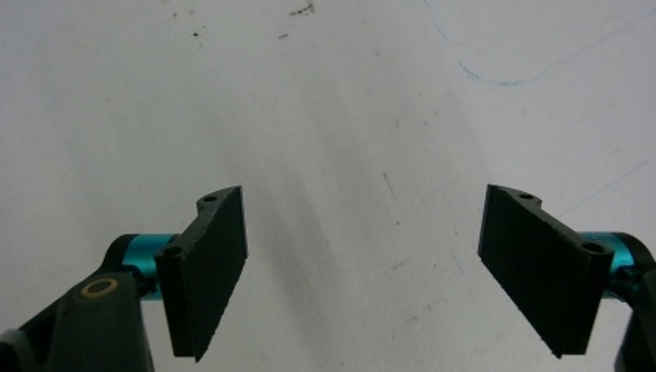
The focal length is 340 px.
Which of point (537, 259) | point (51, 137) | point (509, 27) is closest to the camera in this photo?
point (537, 259)

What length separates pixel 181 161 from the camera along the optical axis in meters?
0.158

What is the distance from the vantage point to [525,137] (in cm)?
18.0

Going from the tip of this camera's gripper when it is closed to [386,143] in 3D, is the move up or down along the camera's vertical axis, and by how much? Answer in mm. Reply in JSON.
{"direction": "up", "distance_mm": 28}

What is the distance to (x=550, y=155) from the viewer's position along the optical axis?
181 millimetres

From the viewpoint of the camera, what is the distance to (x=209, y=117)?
16.1 cm

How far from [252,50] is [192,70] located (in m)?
0.030

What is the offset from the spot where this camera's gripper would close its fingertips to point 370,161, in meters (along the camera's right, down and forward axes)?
(0.013, -0.018, 0.057)

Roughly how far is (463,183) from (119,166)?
0.168 m

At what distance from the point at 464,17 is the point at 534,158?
8.4cm

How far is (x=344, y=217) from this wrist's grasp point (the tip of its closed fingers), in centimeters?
5.5

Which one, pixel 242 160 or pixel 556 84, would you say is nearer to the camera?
pixel 242 160

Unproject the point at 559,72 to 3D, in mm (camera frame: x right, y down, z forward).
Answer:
(128, -62, 184)

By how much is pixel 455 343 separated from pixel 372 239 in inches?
2.70

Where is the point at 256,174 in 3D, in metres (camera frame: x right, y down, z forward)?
(-0.034, -0.005, 0.162)

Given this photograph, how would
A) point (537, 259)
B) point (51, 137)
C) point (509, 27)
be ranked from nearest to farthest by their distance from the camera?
point (537, 259) → point (51, 137) → point (509, 27)

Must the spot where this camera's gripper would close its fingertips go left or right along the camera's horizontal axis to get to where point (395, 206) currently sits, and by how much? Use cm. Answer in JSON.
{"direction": "right", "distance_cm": 2.5}

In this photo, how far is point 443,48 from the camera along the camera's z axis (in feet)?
0.578

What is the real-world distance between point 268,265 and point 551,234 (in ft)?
0.395

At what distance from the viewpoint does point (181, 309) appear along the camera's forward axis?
6.4 centimetres

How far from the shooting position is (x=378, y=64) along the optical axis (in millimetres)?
172

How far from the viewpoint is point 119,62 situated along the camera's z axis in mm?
156

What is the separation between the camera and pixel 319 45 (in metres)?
0.168

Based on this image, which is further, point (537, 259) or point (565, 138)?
point (565, 138)

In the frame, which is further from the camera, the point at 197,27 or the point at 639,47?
the point at 639,47

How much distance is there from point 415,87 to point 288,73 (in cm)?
6.5

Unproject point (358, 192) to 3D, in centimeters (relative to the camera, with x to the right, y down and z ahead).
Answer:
(1.5, 0.4, 16.8)
